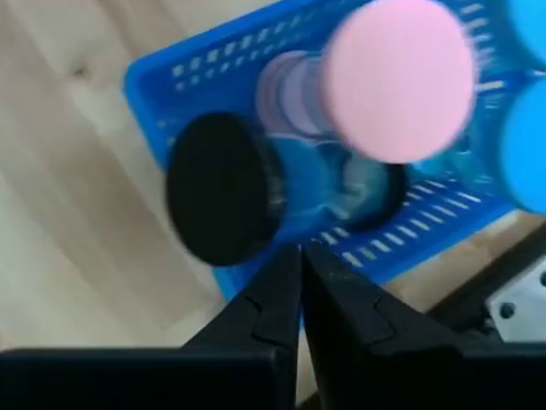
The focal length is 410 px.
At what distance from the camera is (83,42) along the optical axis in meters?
0.180

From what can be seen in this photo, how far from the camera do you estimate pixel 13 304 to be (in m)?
0.193

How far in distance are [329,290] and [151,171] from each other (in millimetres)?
142

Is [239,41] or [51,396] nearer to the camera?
[51,396]

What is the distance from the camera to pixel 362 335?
0.202 ft

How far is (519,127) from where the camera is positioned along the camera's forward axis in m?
0.124

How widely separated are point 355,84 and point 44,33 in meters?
0.145

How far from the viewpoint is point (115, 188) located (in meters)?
0.195

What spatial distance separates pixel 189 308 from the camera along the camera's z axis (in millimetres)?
214

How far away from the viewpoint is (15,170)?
183 mm

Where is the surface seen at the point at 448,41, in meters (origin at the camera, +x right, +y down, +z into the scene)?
(0.048, -0.045, 0.112)

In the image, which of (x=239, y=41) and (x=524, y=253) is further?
(x=524, y=253)

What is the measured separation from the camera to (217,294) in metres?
0.216

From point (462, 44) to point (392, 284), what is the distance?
0.516 feet

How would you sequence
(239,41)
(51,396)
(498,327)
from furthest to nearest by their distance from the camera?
(498,327)
(239,41)
(51,396)

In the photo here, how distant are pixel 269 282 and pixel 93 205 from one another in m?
0.142

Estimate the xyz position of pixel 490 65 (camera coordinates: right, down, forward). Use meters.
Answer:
(0.069, -0.044, 0.131)

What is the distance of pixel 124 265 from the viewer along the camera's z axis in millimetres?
202

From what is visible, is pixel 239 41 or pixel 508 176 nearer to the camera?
pixel 508 176

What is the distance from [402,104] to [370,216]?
0.243ft

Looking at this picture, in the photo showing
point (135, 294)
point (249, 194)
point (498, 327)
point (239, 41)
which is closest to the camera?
point (249, 194)

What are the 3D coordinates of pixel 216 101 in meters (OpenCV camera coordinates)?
(-0.027, -0.049, 0.195)

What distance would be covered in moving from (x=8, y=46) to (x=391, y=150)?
0.167 meters
